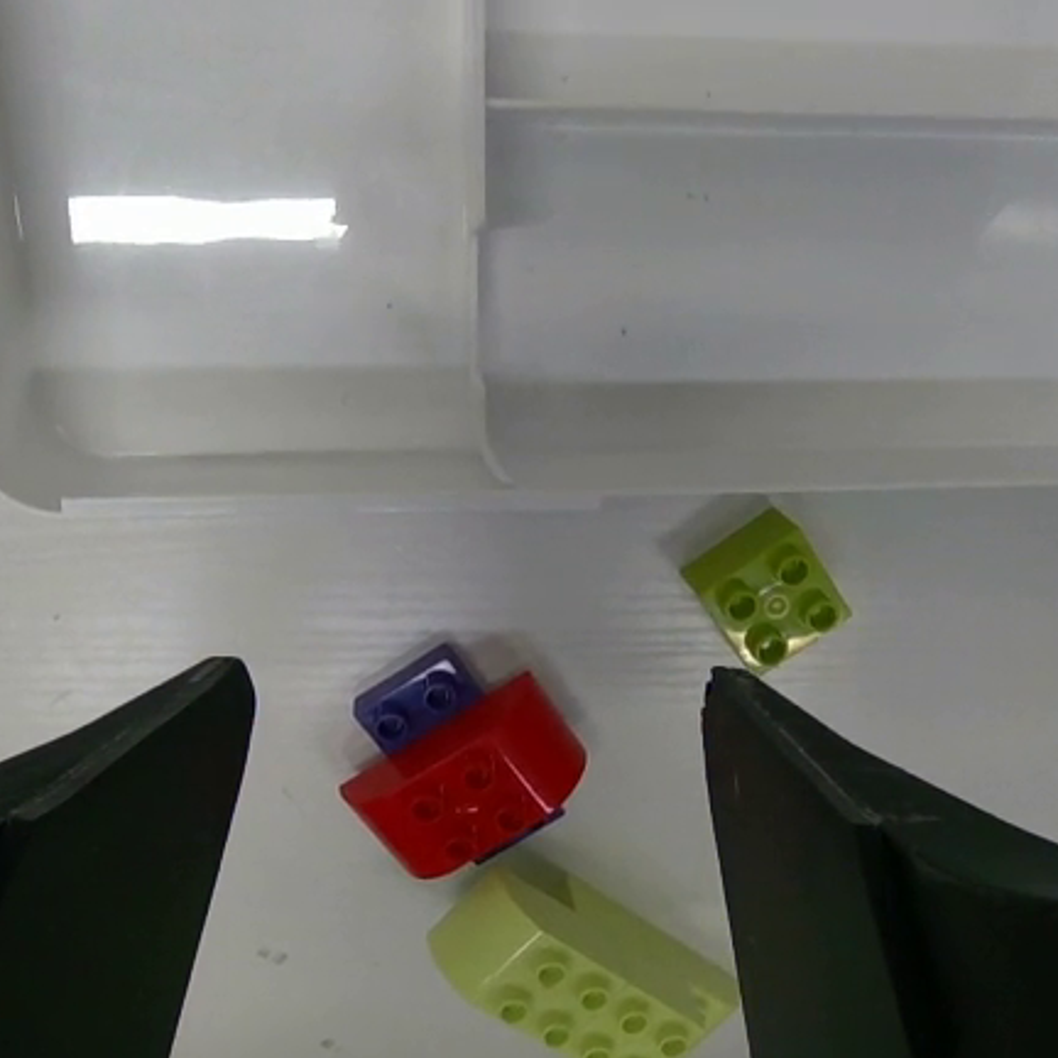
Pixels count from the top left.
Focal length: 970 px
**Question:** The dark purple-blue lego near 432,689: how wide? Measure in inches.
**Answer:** 0.7

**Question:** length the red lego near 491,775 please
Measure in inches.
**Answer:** 2.3

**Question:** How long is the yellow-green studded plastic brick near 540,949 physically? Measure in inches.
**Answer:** 3.2

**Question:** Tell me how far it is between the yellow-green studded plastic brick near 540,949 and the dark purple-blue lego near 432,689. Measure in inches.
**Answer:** 3.0

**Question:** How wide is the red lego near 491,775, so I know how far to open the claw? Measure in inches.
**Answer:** 1.4

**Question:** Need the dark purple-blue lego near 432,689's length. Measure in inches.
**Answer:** 1.3

